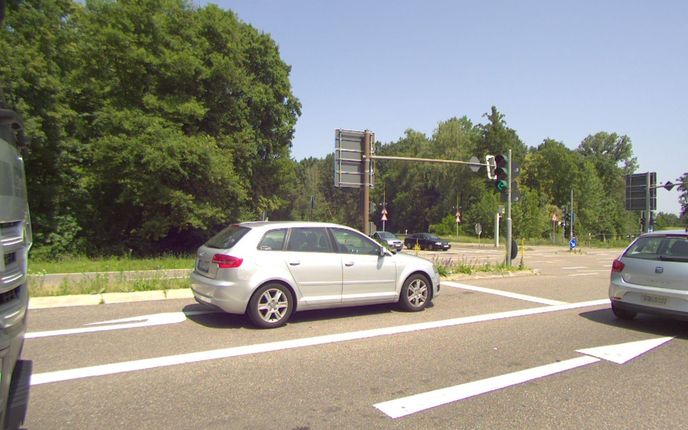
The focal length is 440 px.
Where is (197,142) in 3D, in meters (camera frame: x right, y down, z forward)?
(-7.32, -3.44, 21.78)

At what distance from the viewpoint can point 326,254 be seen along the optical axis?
21.2 ft

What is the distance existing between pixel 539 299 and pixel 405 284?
9.74 feet

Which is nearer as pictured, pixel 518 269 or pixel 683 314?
pixel 683 314

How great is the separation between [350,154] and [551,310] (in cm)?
1702

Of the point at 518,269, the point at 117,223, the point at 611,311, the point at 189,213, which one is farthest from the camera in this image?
the point at 117,223

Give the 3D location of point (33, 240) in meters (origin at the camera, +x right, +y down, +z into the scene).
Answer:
(-14.29, 1.13, 19.89)

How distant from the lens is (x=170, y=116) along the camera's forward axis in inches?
868

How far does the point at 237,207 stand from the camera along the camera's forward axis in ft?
96.5

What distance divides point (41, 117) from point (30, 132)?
17.2 feet

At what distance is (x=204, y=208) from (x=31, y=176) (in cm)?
940

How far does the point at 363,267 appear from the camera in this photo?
6.72 metres

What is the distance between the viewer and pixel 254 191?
32.5m

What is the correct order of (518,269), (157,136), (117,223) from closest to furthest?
(518,269)
(157,136)
(117,223)

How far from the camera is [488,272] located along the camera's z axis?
12241mm

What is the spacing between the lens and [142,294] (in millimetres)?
7500

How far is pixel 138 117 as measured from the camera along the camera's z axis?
2056cm

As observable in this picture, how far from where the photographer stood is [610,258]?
6.78 meters

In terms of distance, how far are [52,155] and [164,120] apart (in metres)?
5.47

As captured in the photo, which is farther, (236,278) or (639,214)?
(639,214)

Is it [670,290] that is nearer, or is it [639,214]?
[670,290]

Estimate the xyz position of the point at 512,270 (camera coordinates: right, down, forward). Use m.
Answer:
(4.84, 1.55, 12.88)

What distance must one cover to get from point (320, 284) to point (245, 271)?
1.17m
